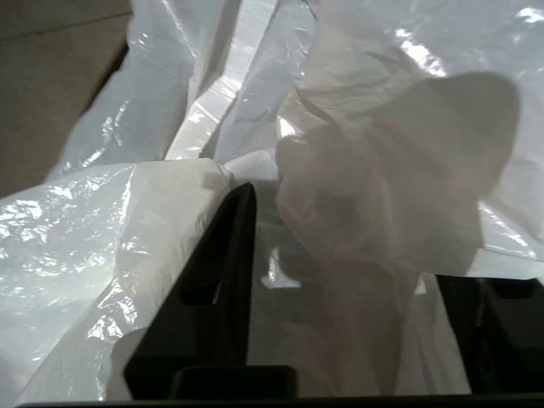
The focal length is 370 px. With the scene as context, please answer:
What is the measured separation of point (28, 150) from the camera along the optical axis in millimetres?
453

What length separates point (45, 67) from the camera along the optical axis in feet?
1.492

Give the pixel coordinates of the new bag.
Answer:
(394,169)

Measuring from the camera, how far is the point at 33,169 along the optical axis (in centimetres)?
45.0

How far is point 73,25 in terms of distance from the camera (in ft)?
1.474

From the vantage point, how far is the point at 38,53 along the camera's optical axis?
458 millimetres

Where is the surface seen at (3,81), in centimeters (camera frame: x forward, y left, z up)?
(46.6, 31.8, 14.6)

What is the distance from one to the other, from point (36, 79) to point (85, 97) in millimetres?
70

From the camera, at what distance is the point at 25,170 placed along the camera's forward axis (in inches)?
17.81

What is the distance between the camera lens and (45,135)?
0.449m

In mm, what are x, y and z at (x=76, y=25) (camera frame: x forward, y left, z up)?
(448, 226, 208)

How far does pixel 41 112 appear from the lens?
0.453 m

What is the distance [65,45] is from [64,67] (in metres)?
0.026
